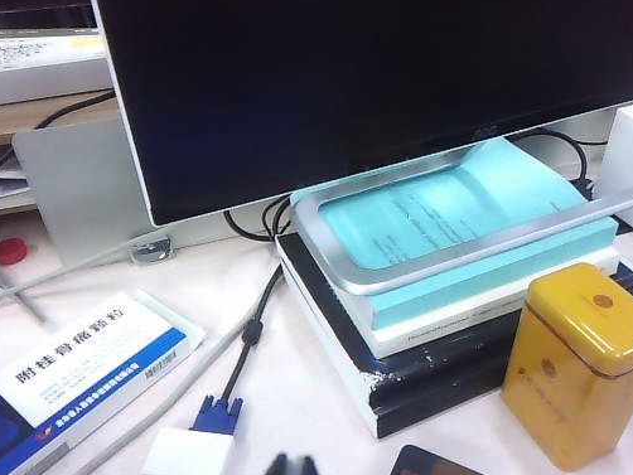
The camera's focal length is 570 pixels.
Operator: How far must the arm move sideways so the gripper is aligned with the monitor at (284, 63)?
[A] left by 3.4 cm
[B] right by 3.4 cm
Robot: [A] left by 3.4 cm
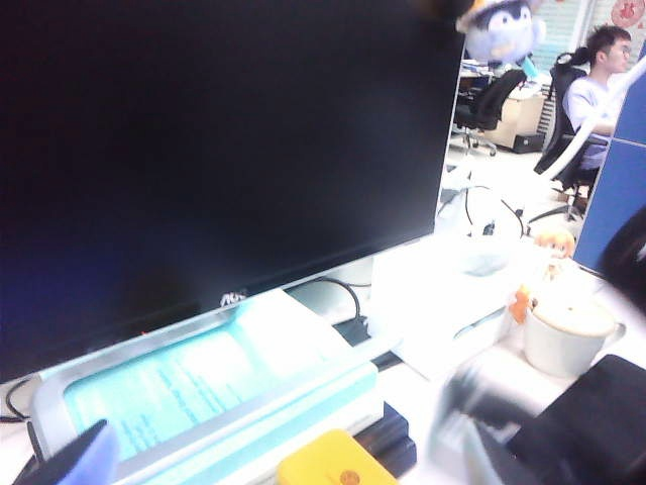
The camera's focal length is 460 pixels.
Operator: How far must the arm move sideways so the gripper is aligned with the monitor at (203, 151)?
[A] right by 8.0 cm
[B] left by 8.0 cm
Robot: [B] left by 8.0 cm
